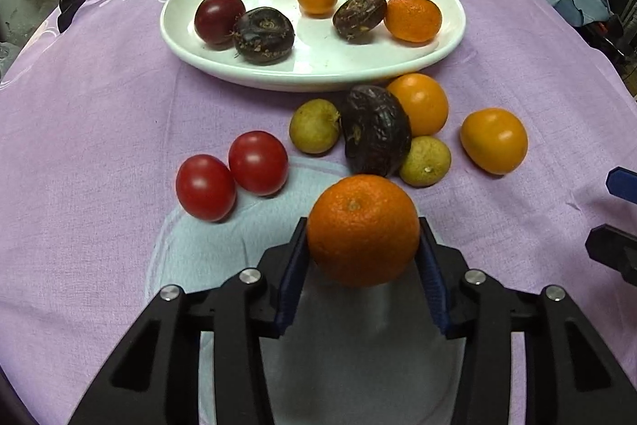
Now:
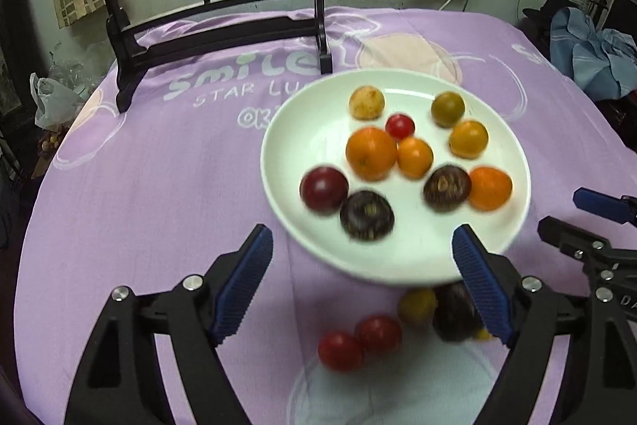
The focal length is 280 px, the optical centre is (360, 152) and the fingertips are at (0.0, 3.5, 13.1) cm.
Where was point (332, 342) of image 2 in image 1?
[192, 167]
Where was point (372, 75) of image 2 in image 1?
out of view
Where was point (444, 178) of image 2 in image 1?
[355, 0]
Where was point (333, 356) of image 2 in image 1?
[187, 185]
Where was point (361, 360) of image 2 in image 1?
[233, 201]
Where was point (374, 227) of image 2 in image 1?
[265, 37]
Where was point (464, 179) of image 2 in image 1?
out of view
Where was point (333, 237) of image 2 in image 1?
[222, 61]
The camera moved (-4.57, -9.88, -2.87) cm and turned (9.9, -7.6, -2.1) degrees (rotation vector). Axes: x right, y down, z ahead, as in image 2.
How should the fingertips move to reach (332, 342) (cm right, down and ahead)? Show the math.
Match in image 1: (192, 167)
Lens distortion: too large to triangulate
Depth ≈ 14.6 cm
Right of the camera ≈ -1.8 cm
Down from the camera ≈ 12.0 cm
Offset = (right, down, depth) - fingertips = (-1.8, 12.0, 14.6) - (0.0, 3.5, 13.1) = (-1.8, 8.5, 1.5) cm
Would the fingertips close on that exact spot? no
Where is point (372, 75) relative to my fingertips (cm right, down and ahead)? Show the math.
Match in image 1: out of view, so can't triangulate
Depth ≈ 32.9 cm
Right of the camera ≈ 1.5 cm
Down from the camera ≈ -9.4 cm
Offset = (right, down, depth) - fingertips = (1.5, -9.4, 32.9) - (0.0, 3.5, 13.1) = (1.5, -12.9, 19.8) cm
Would the fingertips close on that exact spot? no
